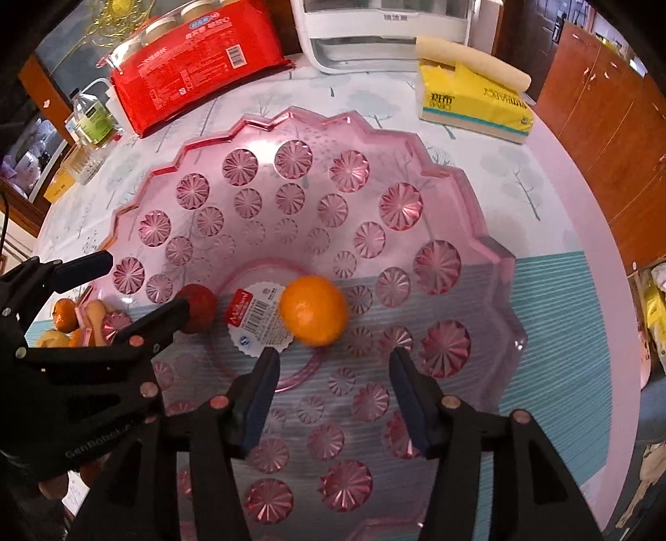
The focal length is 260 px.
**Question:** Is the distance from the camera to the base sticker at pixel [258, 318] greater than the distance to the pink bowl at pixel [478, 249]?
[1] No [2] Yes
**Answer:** 2

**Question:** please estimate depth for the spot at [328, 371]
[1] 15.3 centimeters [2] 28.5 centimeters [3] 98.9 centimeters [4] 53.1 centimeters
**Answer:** 1

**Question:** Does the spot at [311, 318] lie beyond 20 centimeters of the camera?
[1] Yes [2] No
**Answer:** 2

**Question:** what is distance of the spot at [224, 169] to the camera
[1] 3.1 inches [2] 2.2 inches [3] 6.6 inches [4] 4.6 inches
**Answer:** 3

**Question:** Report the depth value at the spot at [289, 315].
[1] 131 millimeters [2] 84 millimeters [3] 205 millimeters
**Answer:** 1

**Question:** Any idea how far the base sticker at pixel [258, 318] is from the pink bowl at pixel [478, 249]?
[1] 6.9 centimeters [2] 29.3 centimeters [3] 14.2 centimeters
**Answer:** 3

